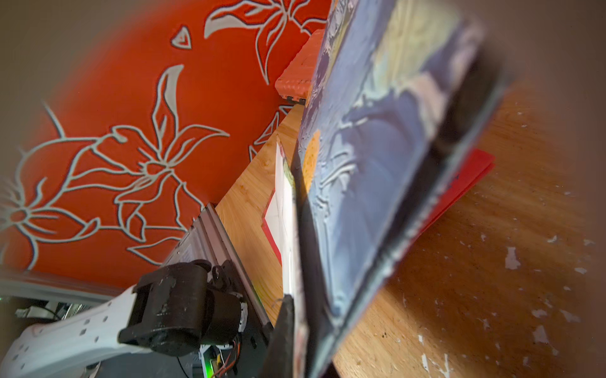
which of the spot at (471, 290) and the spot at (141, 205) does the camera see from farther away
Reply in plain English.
The spot at (141, 205) is the more distant one.

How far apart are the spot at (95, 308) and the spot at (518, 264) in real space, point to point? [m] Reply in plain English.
About 0.443 m.

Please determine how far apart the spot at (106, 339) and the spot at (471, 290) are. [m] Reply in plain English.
Around 0.364 m.

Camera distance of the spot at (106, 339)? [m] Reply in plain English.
About 0.220 m.

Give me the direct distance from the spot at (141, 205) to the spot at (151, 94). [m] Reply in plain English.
That's roughly 0.235 m.

